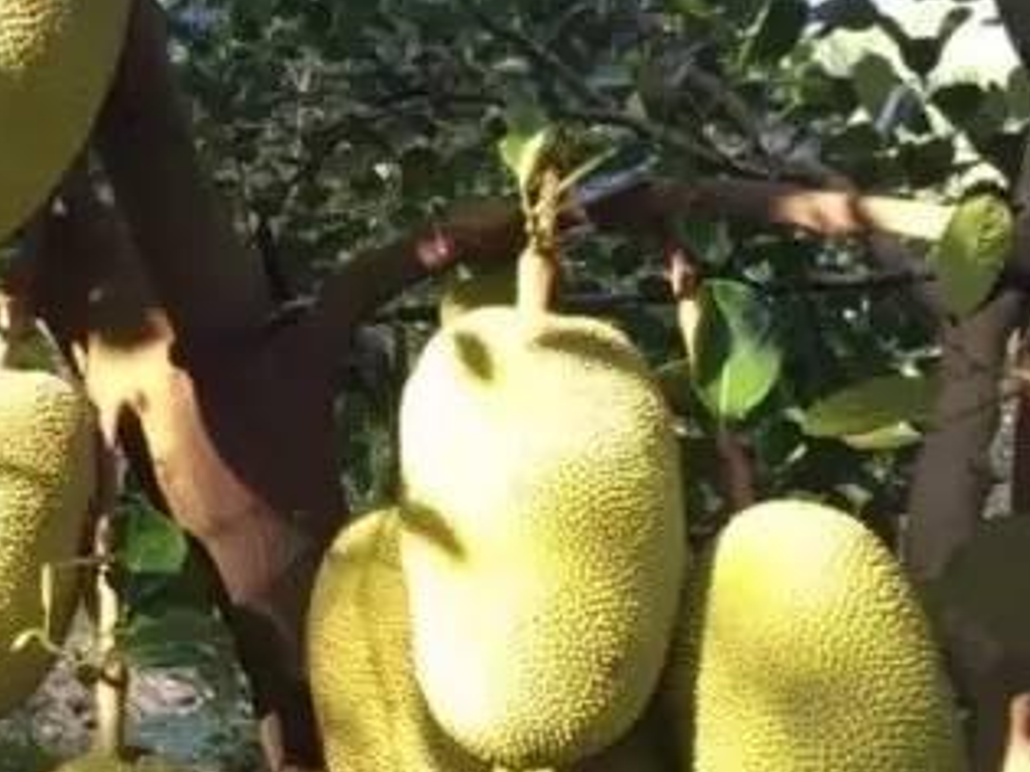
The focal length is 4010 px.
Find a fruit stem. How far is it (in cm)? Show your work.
Position in the image: (109, 636)
Endpoints: (112, 489), (116, 757)
Span in pixels = sqrt((116 - 112)**2 + (757 - 489)**2) = 268 px
Physical span ~ 23.5 cm
Depth = focal length * physical span / span in pixels = 4010 * 23.5 / 268 = 351.6 cm
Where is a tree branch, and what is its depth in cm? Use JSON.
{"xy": [652, 210], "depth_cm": 311.9}
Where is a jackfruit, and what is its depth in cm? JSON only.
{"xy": [825, 747], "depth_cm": 307.7}
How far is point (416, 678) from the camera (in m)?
3.191
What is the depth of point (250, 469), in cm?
336.2
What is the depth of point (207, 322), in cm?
335.2
